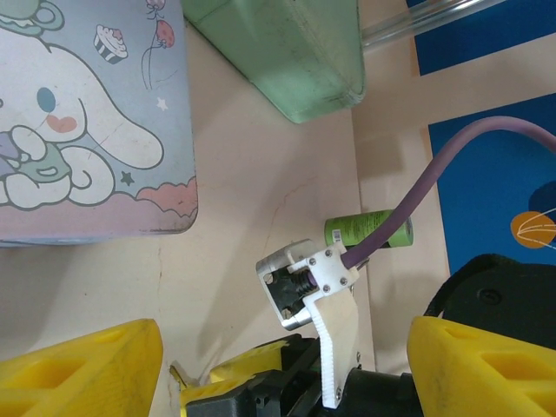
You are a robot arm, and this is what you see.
If the gripper slid straight sideways into the small green tube at (350, 229), which side of the small green tube at (350, 229), as the camera sees it, would not take the hit, left or right?
A) left
B) right
B
In the camera image, if the gripper moves a little to the right, is it moving toward or away from the small green tube at (350, 229)?
A) toward
B) away from
A
